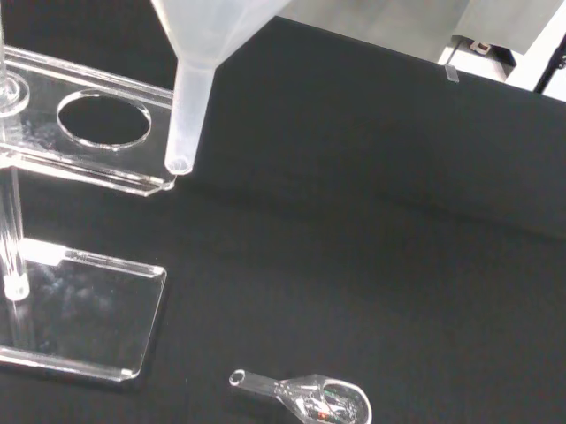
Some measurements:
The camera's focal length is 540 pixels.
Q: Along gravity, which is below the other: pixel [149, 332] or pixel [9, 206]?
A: pixel [149, 332]
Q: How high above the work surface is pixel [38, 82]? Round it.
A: roughly 19 cm
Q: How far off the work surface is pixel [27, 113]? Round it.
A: roughly 19 cm
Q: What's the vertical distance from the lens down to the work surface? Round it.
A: roughly 38 cm
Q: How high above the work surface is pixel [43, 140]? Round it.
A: roughly 19 cm
